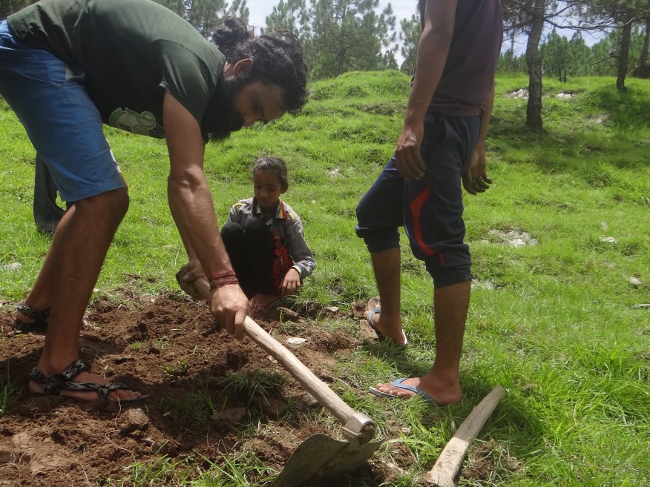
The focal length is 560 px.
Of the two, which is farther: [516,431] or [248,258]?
[248,258]

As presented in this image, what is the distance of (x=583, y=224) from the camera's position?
21.6 feet

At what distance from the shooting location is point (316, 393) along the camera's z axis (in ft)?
6.16

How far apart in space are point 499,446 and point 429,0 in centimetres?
181

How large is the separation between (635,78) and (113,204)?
1757cm

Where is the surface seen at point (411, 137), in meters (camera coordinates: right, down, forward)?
(0.36, -0.44, 2.36)

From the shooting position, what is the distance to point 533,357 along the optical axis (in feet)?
9.73

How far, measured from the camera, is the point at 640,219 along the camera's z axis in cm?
684

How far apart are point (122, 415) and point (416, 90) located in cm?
173

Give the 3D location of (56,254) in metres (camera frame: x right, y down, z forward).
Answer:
(-1.17, 0.05, 2.45)

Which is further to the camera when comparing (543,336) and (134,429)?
(543,336)

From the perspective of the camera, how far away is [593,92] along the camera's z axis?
13.4 meters

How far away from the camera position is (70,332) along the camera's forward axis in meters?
2.13

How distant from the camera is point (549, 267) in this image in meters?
5.25

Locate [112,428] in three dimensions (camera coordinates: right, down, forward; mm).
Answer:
(-753, 658, 1970)

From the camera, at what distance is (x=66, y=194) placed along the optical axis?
2105mm

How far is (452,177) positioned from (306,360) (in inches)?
42.2

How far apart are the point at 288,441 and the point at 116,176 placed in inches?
47.0

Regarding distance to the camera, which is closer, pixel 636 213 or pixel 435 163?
pixel 435 163

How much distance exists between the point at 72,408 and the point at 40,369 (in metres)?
0.24

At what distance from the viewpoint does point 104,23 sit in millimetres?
2163

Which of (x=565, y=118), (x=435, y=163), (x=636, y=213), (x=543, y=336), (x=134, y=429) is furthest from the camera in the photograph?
(x=565, y=118)

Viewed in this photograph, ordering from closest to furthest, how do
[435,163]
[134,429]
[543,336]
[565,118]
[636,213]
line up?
1. [134,429]
2. [435,163]
3. [543,336]
4. [636,213]
5. [565,118]
